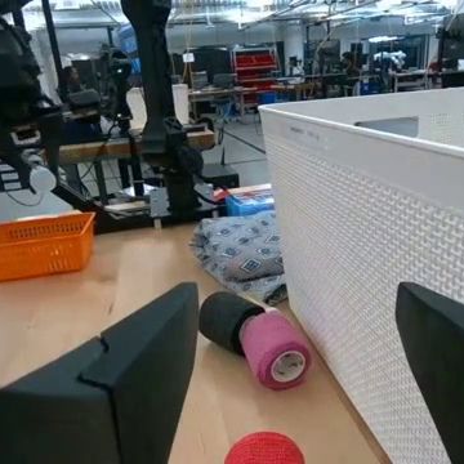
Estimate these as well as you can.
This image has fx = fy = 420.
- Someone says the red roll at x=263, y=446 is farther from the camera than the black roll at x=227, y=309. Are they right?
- No
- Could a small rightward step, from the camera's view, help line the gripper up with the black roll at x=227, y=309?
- No
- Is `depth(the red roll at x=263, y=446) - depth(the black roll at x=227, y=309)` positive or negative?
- Negative
